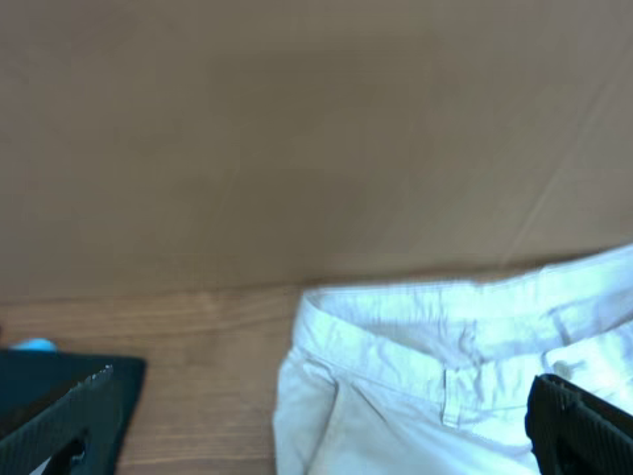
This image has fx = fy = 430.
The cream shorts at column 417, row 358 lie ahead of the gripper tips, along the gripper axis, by 23.5 centimeters.
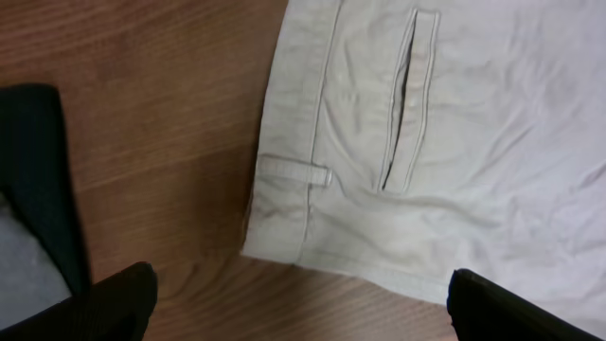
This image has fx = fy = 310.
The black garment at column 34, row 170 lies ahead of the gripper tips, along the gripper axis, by 15.1 centimeters.
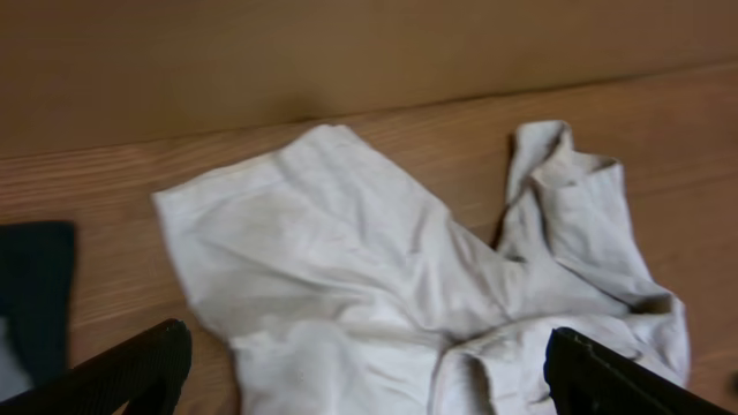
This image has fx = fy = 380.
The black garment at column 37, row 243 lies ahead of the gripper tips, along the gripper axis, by 19.9 centimeters.
